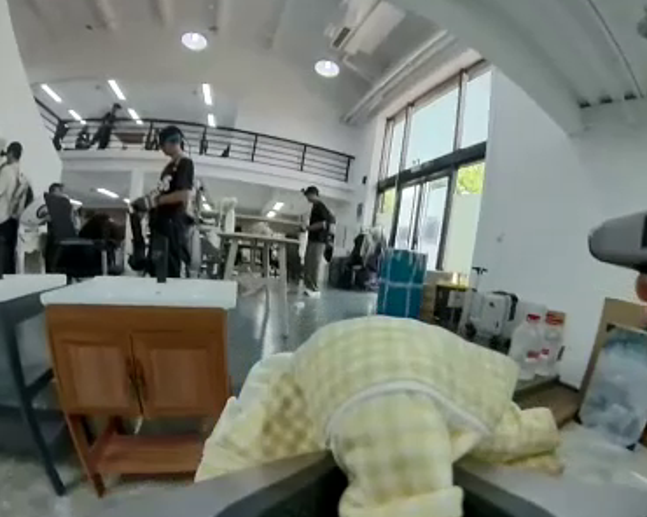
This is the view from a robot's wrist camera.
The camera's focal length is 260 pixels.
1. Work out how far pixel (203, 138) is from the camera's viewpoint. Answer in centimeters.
Around 593.1 centimeters.
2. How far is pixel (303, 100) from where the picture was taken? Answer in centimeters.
636.6 centimeters or so.
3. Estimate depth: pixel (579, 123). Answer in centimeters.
Approximately 178.1 centimeters.
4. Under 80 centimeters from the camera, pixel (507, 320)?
Nope.
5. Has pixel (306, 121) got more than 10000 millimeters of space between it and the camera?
Nope.
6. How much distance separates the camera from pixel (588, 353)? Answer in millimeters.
The depth is 1497 millimeters.
